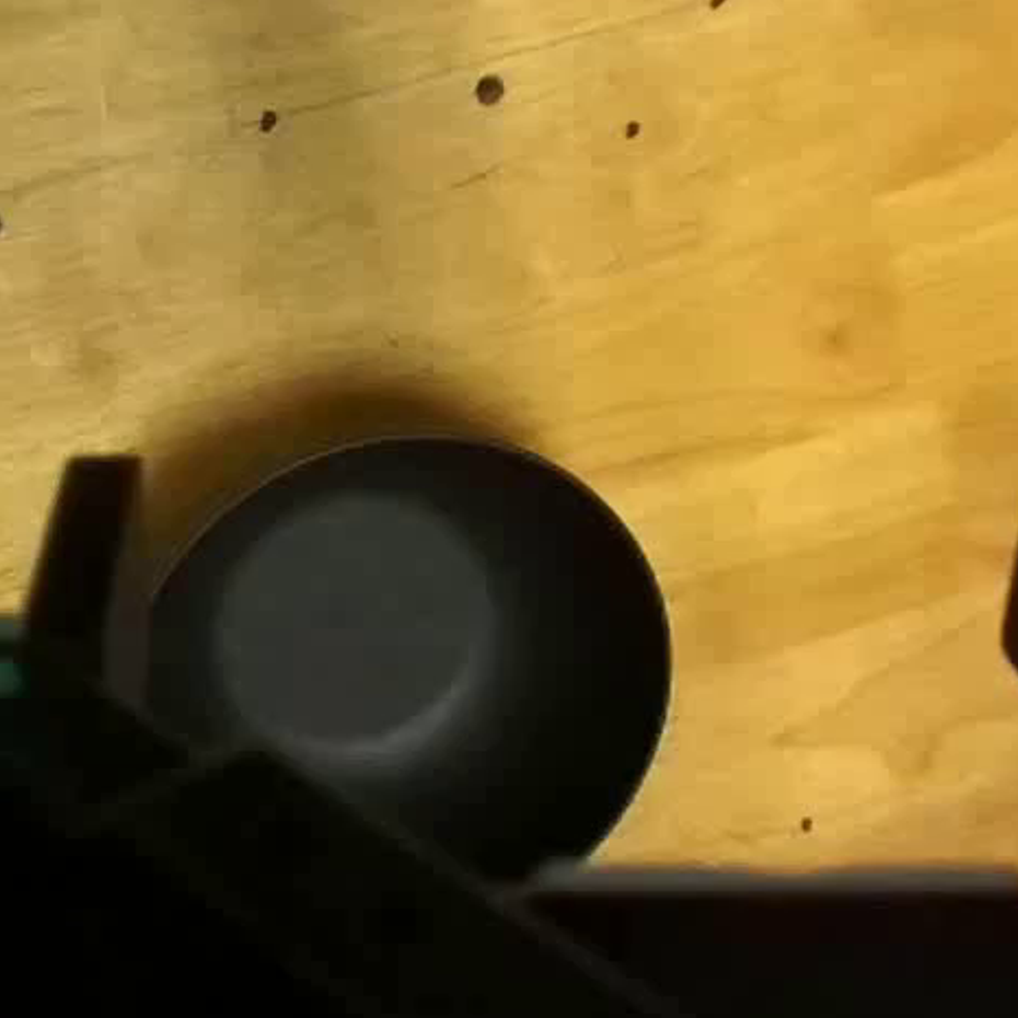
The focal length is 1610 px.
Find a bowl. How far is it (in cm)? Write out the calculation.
Pixel: (360, 622)
Endpoints: (208, 526), (661, 735)
Apparent size = √((661 - 208)² + (735 - 526)²) = 499 px
Real size ≈ 15.7 cm
Depth = focal length · real size / apparent size = 1610 · 15.7 / 499 = 50.7 cm
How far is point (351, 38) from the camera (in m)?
0.475
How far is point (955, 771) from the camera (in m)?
0.575
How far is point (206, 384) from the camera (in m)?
0.498
